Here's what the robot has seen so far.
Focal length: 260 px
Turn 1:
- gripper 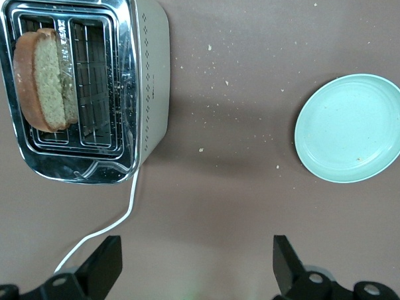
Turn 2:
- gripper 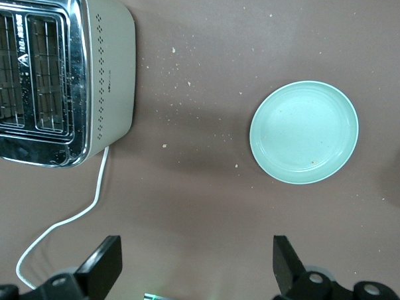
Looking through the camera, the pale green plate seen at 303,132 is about 492mm away.
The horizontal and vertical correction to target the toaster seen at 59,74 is 179mm to the left and 133mm up.
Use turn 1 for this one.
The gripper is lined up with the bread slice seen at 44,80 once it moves 156mm to the left and 116mm up.
